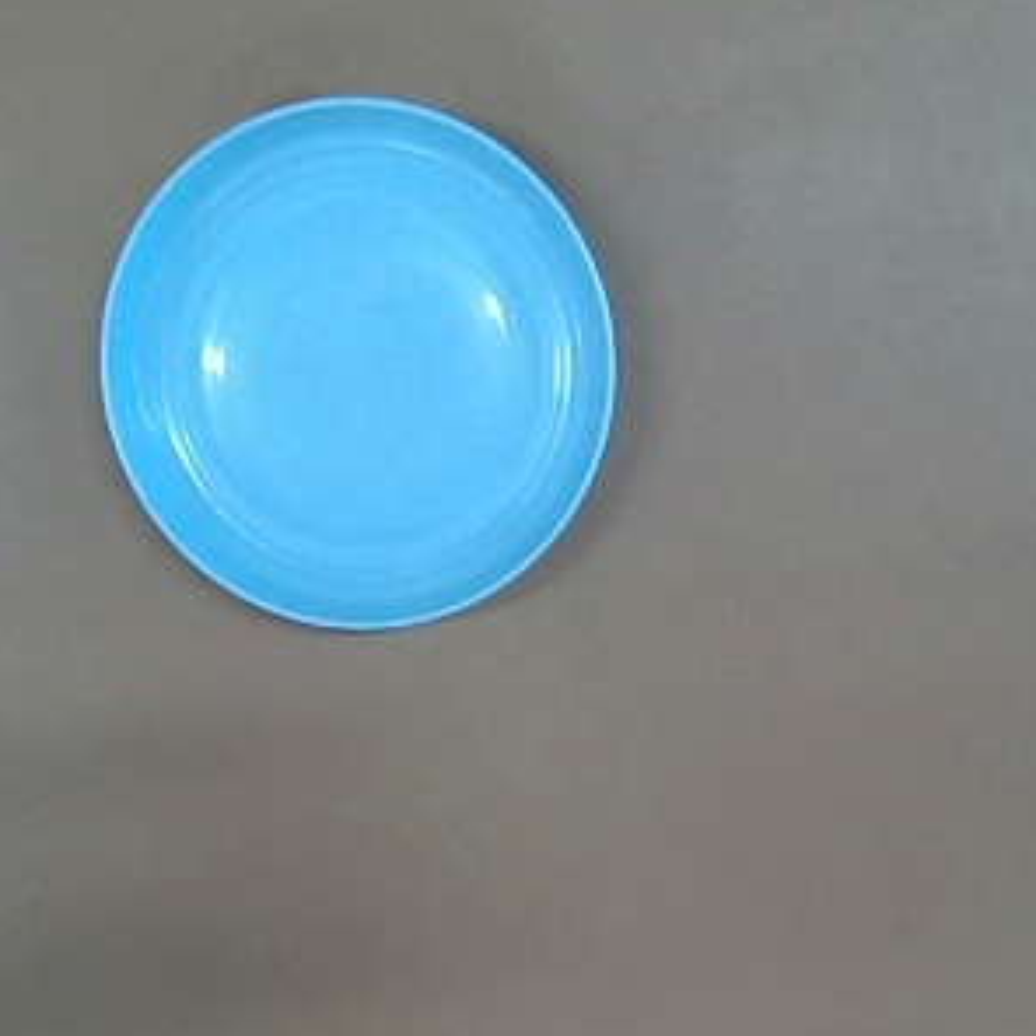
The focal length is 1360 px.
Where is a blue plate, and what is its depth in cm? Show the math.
Location: (362, 323)
Opposite edges: (358, 99), (358, 628)
Size in pixels = 628 − 99 = 529 px
Physical size ≈ 19.9 cm
Depth = focal length × physical size / size in pixels = 1360 × 19.9 / 529 = 51.2 cm
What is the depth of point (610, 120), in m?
0.519
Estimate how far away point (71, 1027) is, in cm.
60.4
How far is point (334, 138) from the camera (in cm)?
51.0
